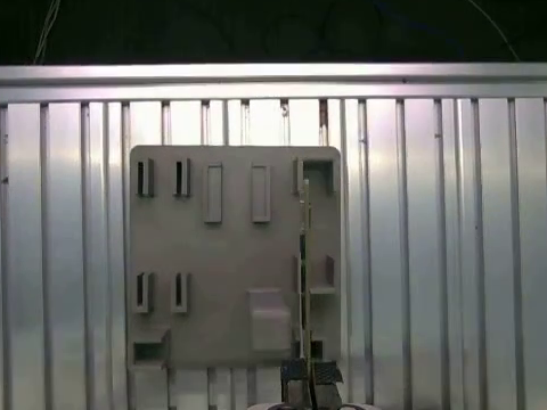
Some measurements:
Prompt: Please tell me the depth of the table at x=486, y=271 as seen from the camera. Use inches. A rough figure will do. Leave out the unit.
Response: 18

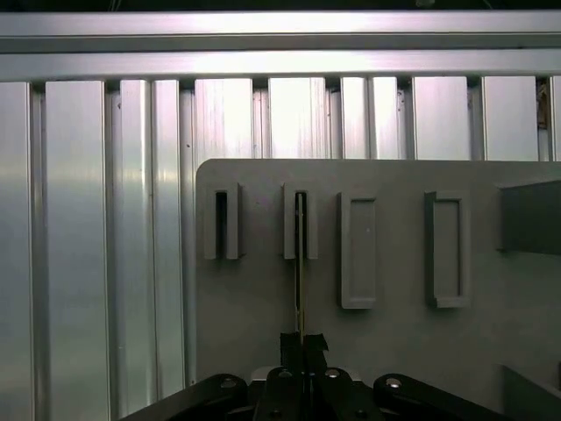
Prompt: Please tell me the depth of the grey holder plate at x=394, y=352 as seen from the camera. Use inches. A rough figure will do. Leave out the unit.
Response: 7

